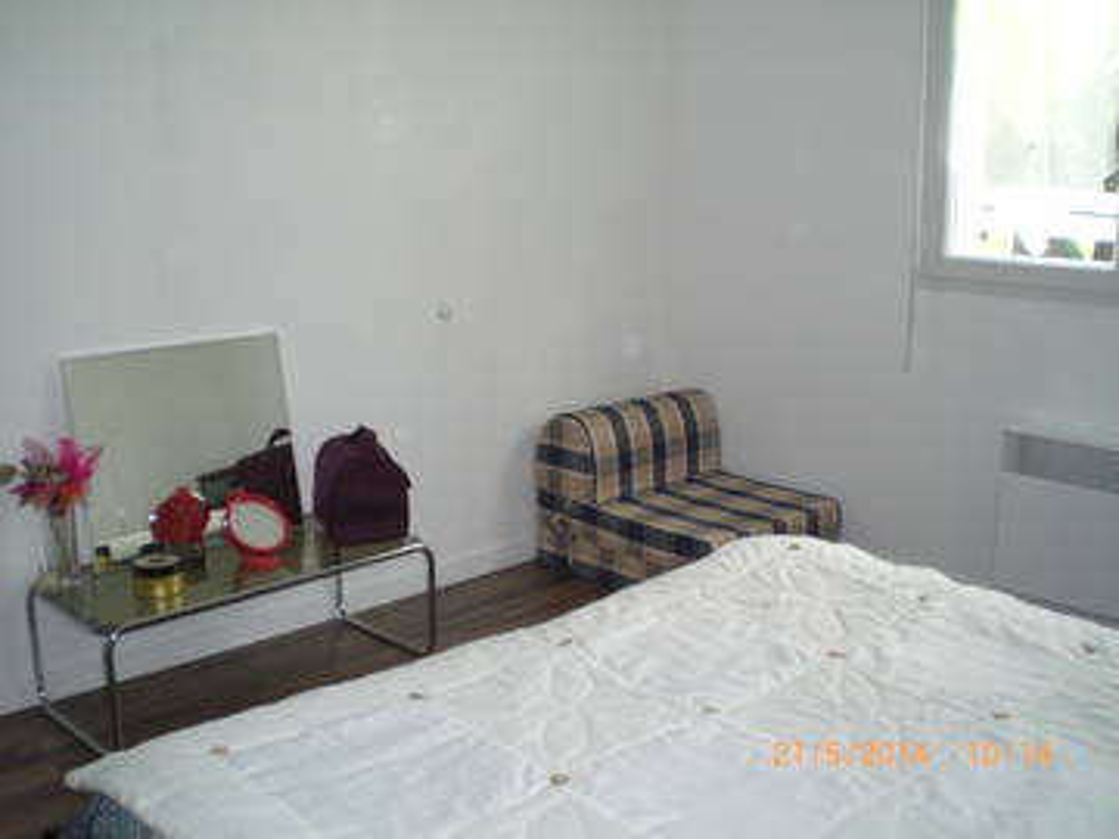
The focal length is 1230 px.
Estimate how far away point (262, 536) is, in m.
3.666
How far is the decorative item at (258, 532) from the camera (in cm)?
371.6
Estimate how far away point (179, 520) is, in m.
3.900
